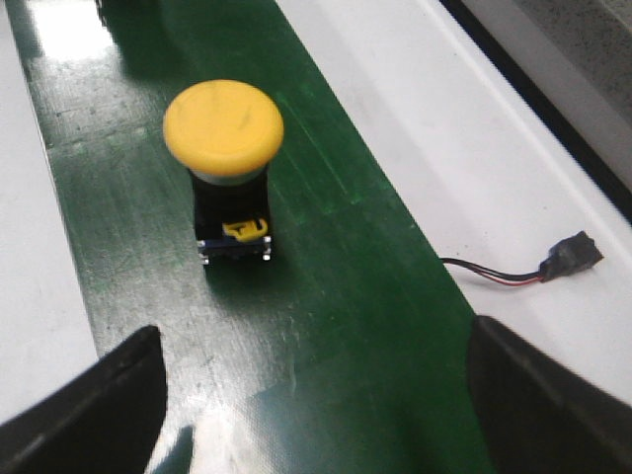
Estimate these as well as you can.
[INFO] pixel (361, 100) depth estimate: 360 millimeters
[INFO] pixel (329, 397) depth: 188 millimeters
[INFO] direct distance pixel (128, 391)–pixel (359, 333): 123 millimeters
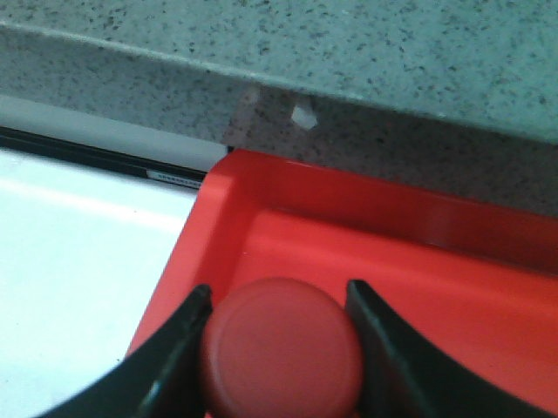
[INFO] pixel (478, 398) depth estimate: 64 millimeters
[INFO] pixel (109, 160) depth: 237 millimeters
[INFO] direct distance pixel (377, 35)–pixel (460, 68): 33 millimeters
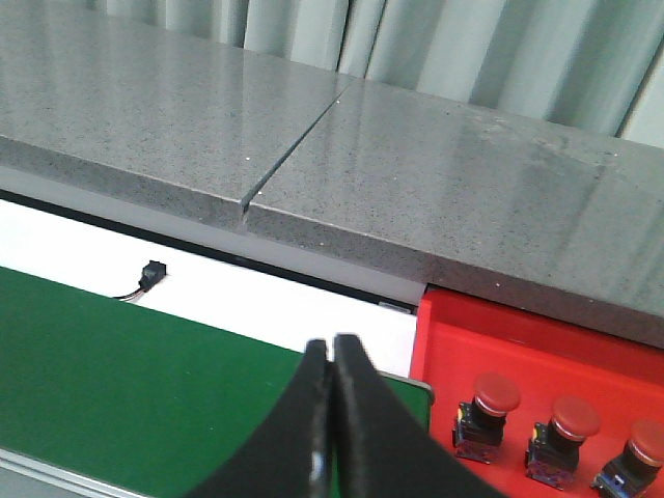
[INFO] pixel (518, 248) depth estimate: 590 millimeters
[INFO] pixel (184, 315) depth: 542 millimeters
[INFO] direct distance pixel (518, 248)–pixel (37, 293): 491 millimeters
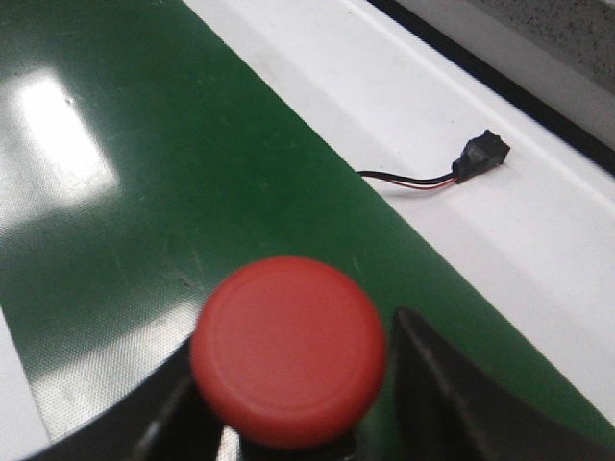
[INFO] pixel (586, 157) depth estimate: 318 millimeters
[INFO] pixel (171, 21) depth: 284 millimeters
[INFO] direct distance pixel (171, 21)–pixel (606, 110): 269 millimeters
